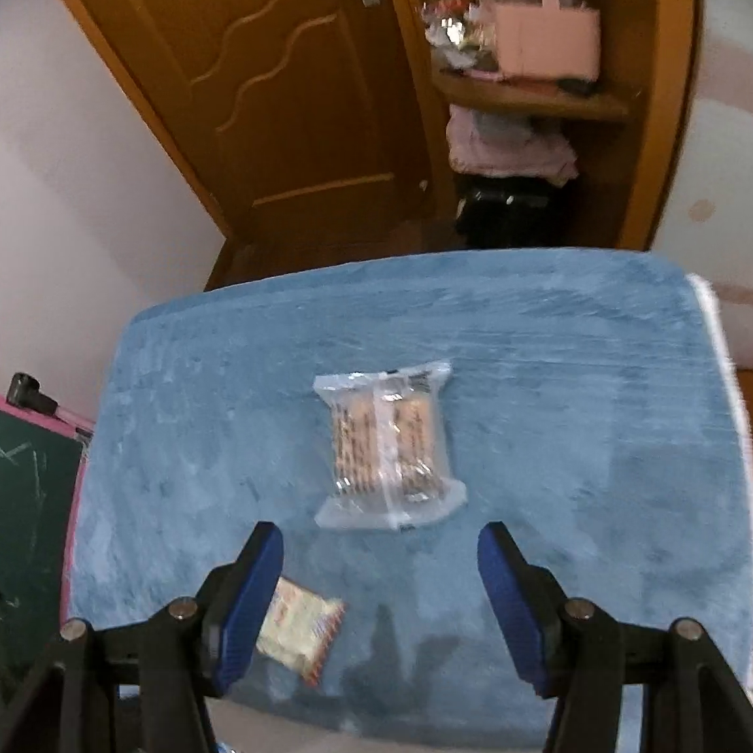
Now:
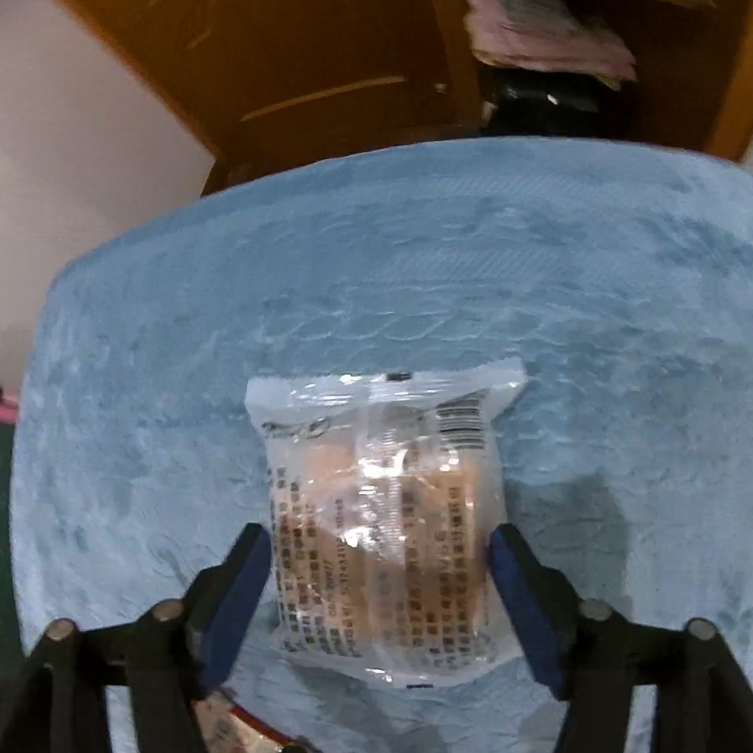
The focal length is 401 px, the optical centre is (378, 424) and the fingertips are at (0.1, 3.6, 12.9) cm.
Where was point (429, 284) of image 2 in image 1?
[407, 333]
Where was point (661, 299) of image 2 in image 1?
[528, 333]
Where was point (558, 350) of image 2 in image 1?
[470, 361]
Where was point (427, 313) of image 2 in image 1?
[406, 347]
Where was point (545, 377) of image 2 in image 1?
[463, 374]
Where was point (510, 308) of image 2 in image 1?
[447, 343]
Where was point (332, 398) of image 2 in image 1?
[363, 377]
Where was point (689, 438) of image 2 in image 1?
[545, 399]
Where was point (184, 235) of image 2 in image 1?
[257, 299]
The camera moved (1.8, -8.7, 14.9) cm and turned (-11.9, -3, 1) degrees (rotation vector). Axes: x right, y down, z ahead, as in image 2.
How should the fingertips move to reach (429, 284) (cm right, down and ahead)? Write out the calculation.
Same point in image 1: (407, 333)
Lens distortion: small
Corrected for the turn = (407, 333) rotated by (11.9, 3, -1) degrees = (429, 238)
Disparity in y = 238 - 284 = -46 px
Pixels from centre = 238 - 424 = -186 px
Depth = (focal length * move down - pixels from centre * move ahead) / disparity = (401 * (-8.7) - (-186) * 14.9) / (-46) = (-3488.7 - (-2771.4)) / (-46) = -717.3 / (-46) = 15.6 cm
Right of the camera: about 2.1 cm
Down from the camera: about -5.8 cm
From the fingertips = (right, down, depth) - fingertips = (2.1, -5.8, 15.6) - (0.1, 3.6, 12.9) = (2.0, -9.4, 2.7) cm
Between the fingers? no
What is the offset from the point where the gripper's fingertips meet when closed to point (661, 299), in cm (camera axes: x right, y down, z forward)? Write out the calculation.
Same point in image 1: (528, 333)
Lens distortion: too large to triangulate
Depth by eye: about 13.4 cm
Right of the camera: about 12.2 cm
Down from the camera: about -5.4 cm
From the fingertips = (right, down, depth) - fingertips = (12.2, -5.4, 13.4) - (0.1, 3.6, 12.9) = (12.1, -9.0, 0.5) cm
Between the fingers? no
